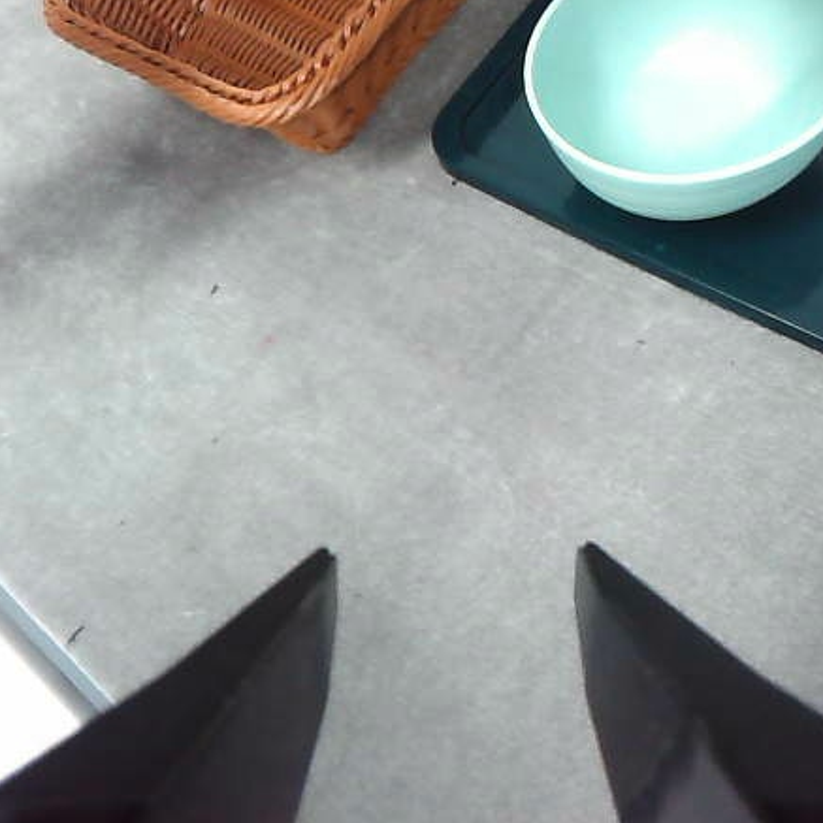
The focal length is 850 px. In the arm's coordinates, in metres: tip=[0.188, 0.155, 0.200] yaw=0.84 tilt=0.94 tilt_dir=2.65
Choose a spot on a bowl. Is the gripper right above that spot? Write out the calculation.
Bowl: pixel (699, 74)
Spot straight below the gripper: (621, 738)
Gap right in the picture ~ 0.059 m
Gap up in the picture ~ 0.253 m
Picture right, in the arm's axes = (cos(yaw), sin(yaw)) = (cos(0.84), sin(0.84)) = (0.667, 0.745)
Picture up, in the arm's axes = (-sin(yaw), cos(yaw)) = (-0.745, 0.667)
Move = gap right * picture right + gap up * picture up = 0.059 * (0.667, 0.745) + 0.253 * (-0.745, 0.667) = (-0.149, 0.213) m
Goal = tip + move = (0.188, 0.155) + (-0.149, 0.213) = (0.039, 0.368) m
Distance to move = sqrt((-0.149)**2 + 0.213**2) = 0.260 m
Lined up (within 0.02 m)? 0.260 >= 0.02, so no
